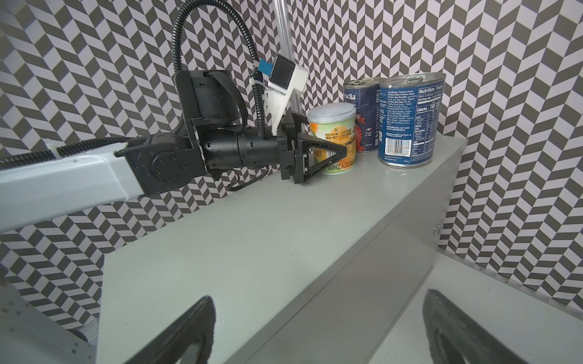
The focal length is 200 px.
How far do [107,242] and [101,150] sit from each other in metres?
0.50

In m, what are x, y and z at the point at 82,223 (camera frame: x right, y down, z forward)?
(-0.582, 0.069, 0.506)

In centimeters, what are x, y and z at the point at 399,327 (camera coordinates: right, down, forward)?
(18.8, 28.3, 46.1)

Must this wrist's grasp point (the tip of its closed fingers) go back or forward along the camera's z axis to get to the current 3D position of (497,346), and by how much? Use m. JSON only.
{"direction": "back", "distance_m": 0.031}

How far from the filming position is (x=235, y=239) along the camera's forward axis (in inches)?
9.45

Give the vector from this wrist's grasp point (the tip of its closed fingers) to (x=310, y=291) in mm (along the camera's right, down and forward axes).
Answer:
(-3, 34, 93)

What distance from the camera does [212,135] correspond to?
0.897 feet

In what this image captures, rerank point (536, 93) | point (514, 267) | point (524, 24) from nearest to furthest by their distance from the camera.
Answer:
1. point (524, 24)
2. point (536, 93)
3. point (514, 267)

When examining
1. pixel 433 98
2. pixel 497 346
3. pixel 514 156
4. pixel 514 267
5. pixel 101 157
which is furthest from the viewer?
pixel 514 267

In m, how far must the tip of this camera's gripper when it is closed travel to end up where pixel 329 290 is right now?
0.12

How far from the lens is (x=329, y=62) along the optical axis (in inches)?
24.93

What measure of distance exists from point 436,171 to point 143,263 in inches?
15.68

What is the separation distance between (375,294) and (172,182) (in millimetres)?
315

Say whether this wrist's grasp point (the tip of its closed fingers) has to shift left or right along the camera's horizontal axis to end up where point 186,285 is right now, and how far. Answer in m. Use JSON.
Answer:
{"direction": "left", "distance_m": 0.124}

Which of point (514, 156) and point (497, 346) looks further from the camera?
point (514, 156)

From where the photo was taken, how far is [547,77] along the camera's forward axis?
0.35 metres

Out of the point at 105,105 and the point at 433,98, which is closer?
the point at 433,98

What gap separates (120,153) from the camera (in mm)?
220

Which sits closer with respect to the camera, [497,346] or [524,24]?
[497,346]

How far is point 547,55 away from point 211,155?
1.822ft

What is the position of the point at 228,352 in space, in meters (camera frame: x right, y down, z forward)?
(-0.064, 0.108, 0.147)

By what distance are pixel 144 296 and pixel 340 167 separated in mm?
280

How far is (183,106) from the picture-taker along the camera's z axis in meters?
0.24

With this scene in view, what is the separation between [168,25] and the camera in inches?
19.90

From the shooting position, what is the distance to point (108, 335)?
16.8cm

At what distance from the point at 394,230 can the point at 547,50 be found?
39.2cm

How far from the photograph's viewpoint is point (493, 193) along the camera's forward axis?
476 millimetres
